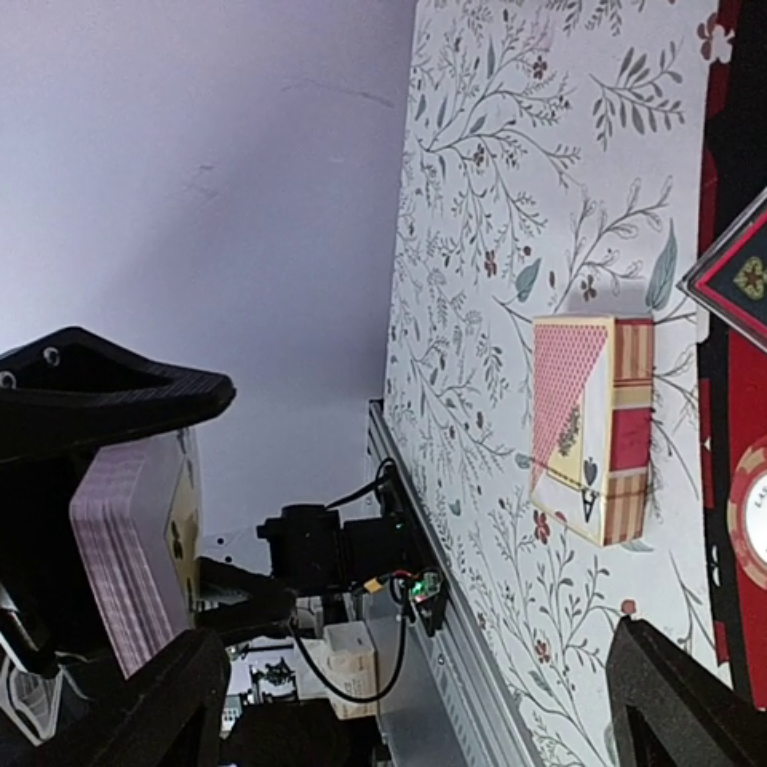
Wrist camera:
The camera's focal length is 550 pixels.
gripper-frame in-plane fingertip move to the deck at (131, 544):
5.2 cm left / 2.2 cm up
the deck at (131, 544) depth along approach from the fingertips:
0.6 cm
